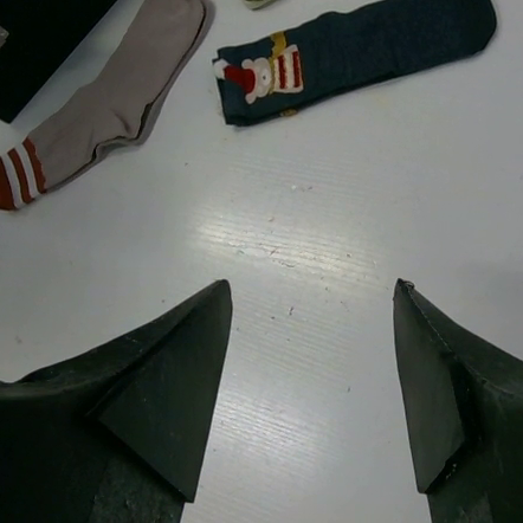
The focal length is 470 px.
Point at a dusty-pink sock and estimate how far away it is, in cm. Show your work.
Pixel: (116, 103)
Edge pixels: (0, 209), (211, 3)
Apparent size = √((211 − 0)² + (209 − 3)²) = 295 px
Real size ≈ 29.2 cm
Distance = focal length × real size / apparent size = 470 × 29.2 / 295 = 46.5 cm
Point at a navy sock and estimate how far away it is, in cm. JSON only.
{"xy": [365, 44], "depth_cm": 40.2}
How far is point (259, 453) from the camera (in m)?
0.348
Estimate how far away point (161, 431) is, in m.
0.090
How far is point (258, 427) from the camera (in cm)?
35.3
